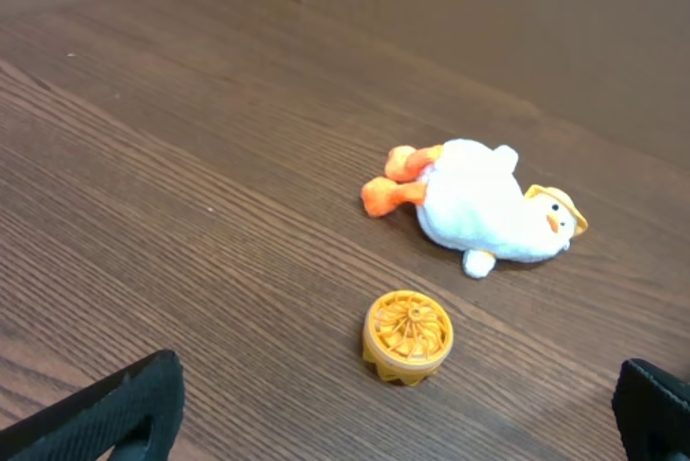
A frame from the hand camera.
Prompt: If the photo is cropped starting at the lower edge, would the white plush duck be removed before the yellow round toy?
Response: no

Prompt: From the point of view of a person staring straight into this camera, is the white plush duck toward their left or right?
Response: left

